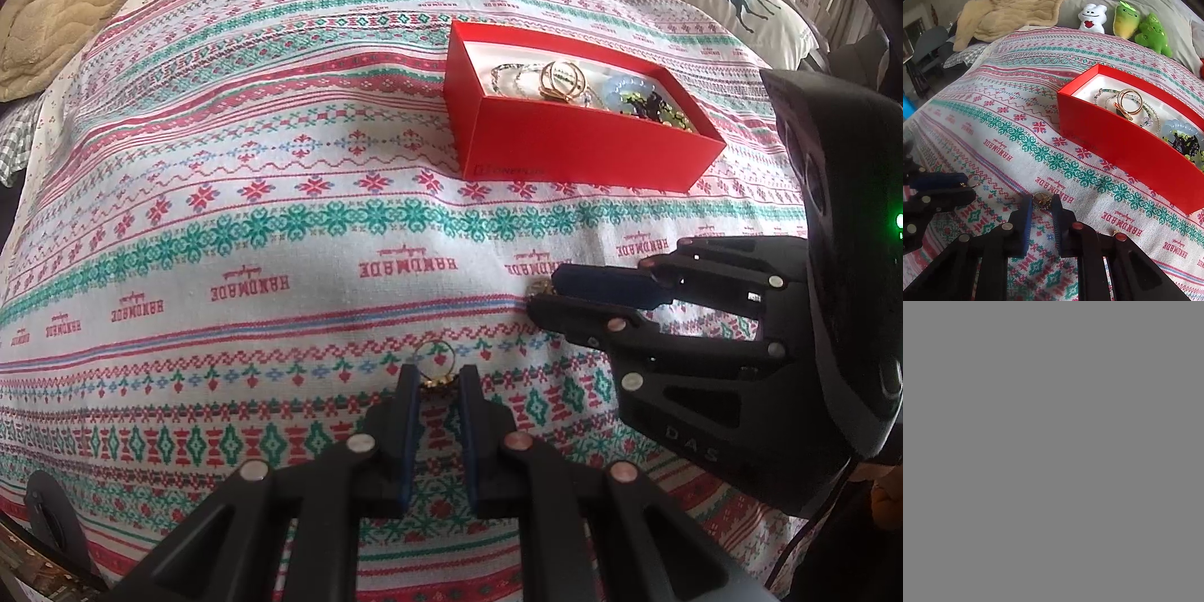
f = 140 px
Is pixel x=1043, y=122 farther from the camera than pixel x=1100, y=222, or is it the other way around? -> Pixel x=1043, y=122
How much distance separates the camera from pixel x=971, y=216, in millimetres? -> 104 mm
From this vantage point, how far off is pixel x=1097, y=61, in millimetres? -> 235 mm
What's the camera depth reading for pixel x=1053, y=152, in millimetres? -> 146 mm
